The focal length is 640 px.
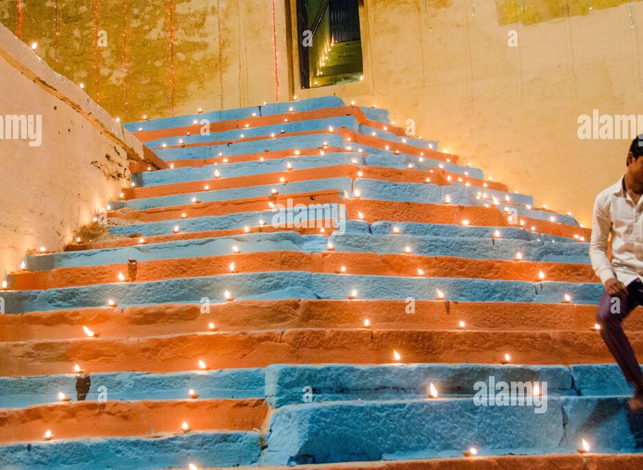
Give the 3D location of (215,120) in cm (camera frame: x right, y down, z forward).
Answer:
(-146, -158, 892)

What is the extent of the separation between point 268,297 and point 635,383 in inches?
91.8

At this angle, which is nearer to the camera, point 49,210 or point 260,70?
point 49,210

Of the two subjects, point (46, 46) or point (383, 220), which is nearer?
point (383, 220)

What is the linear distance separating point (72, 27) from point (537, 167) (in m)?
8.18

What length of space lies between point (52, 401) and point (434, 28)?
333 inches

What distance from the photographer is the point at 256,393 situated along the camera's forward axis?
12.3ft

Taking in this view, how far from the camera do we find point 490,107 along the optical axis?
9.86m

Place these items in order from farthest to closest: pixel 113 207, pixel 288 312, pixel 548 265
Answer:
pixel 113 207 → pixel 548 265 → pixel 288 312

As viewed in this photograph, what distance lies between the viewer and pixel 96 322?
4.51 meters

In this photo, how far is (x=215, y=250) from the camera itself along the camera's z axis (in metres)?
5.12

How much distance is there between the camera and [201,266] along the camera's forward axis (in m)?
4.97

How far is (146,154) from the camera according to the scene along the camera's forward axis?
25.2ft

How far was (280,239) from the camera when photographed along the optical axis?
504 cm

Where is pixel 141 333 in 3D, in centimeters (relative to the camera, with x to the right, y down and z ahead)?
(-125, 68, 442)

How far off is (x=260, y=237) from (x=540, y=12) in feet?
22.7

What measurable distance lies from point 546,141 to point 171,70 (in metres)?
6.19

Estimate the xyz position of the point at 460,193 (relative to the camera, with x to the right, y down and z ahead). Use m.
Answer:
(1.36, -0.41, 6.36)

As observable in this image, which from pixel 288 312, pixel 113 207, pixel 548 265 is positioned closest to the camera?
pixel 288 312

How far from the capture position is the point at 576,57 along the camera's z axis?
953 cm

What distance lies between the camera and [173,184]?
273 inches

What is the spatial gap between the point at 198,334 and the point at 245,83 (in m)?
7.39
